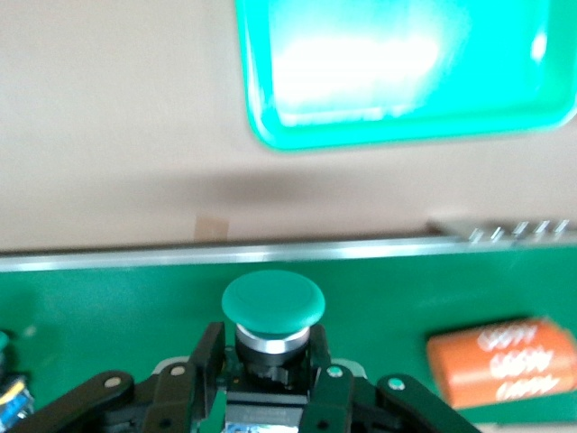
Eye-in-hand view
Input: Work out how far the green-capped button at (271, 302) is from the point at (312, 408). Answer in centimetres. Reply in plain English.
Output: ~4.6 cm
Input: Which of the point at (279, 214) or the green-capped button at (271, 302) is the shorter distance from the camera? Reply in plain English.
Output: The green-capped button at (271, 302) is nearer the lens.
Input: Tell me if the point at (312, 408) is farther away than the point at (13, 156).
Output: Nope.
Input: Find out if the point at (416, 254) is farther than 40 cm from the camera
Output: Nope.
Input: Camera distance of the point at (410, 300)? Answer in centimetres. Reply in plain English.
Output: It's 24.8 cm away.
Input: What depth does the camera see the point at (407, 281) at? Answer in centimetres. Reply in plain English.
Output: The camera is 24.4 cm from the point at (407, 281).
Input: How far from the point at (292, 245) is the point at (279, 214)? Answer in centimetres. Reply in plain English.
Output: Best guess: 5.4 cm.
